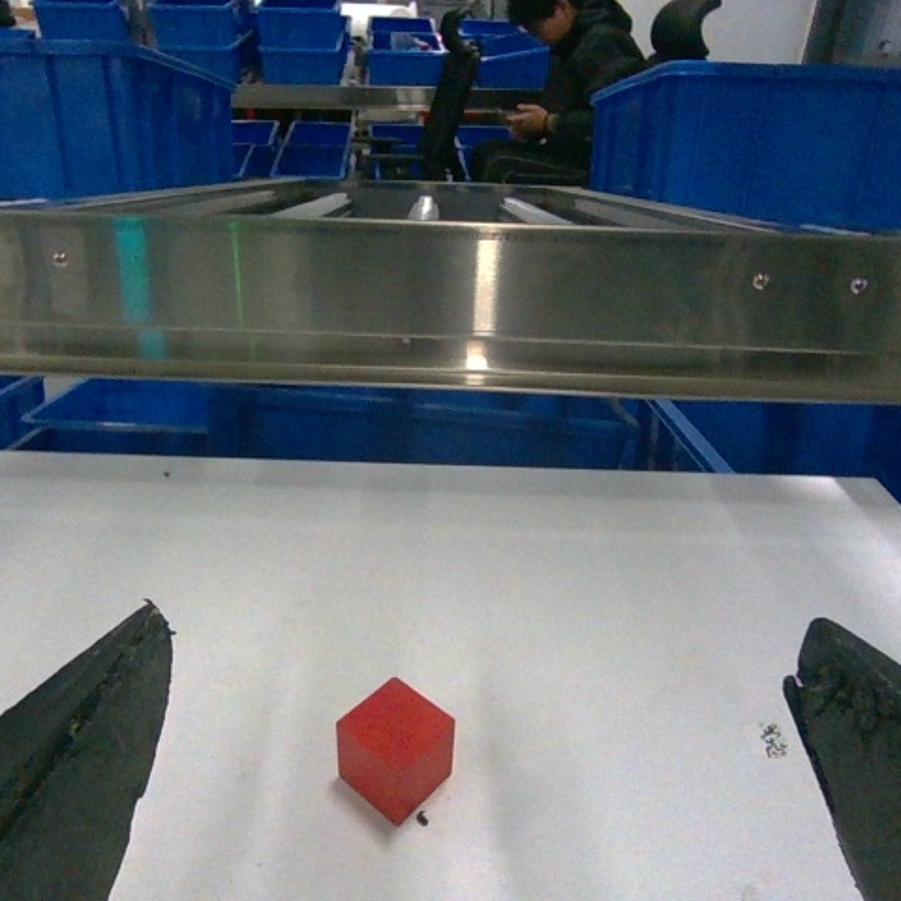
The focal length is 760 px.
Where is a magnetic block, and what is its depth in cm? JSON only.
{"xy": [395, 749], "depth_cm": 29.1}
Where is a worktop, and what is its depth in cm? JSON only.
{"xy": [586, 565], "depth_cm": 44.8}
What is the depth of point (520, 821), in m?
0.302
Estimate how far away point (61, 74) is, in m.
0.849
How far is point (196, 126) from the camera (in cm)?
106.2
